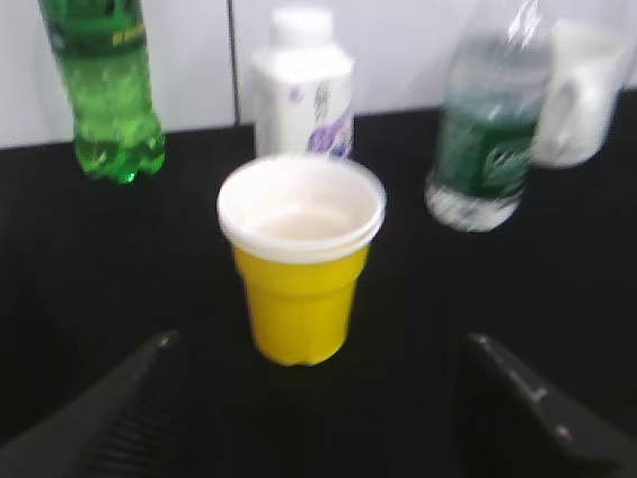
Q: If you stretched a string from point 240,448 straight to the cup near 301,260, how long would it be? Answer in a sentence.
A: The 3D distance between point 240,448 and the cup near 301,260 comes to 0.082 m.
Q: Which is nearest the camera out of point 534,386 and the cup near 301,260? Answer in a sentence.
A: For point 534,386 versus the cup near 301,260, closer to the camera is point 534,386.
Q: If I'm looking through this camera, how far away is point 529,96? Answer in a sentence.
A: The estimated depth of point 529,96 from the camera is 0.316 m.
